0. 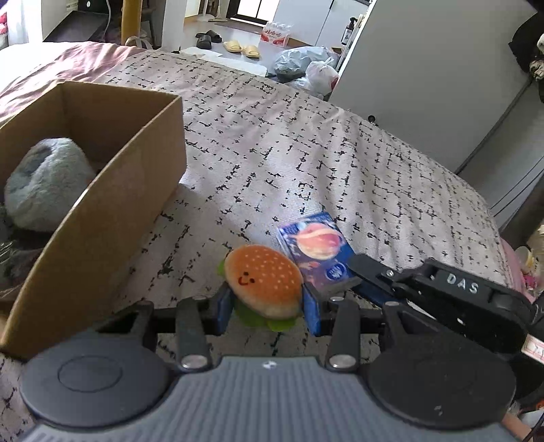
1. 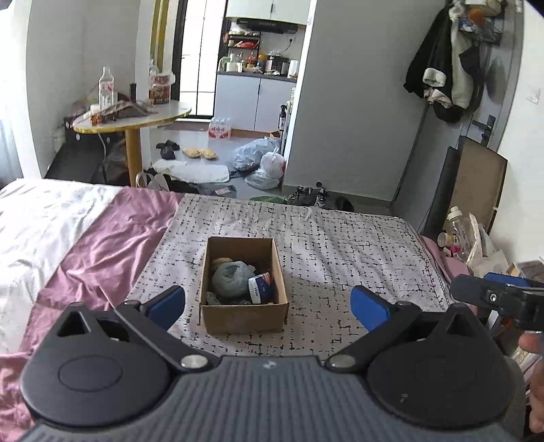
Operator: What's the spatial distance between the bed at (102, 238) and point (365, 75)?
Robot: 65.3 in
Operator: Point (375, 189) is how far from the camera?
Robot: 72.9 in
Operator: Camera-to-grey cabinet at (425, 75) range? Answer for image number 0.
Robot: 36.5 in
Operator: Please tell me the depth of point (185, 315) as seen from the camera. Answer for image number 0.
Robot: 3.4 in
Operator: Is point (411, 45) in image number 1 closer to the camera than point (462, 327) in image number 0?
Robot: Nope
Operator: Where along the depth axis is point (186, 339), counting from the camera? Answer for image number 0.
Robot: 2.8 in
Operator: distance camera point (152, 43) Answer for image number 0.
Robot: 45.4 in
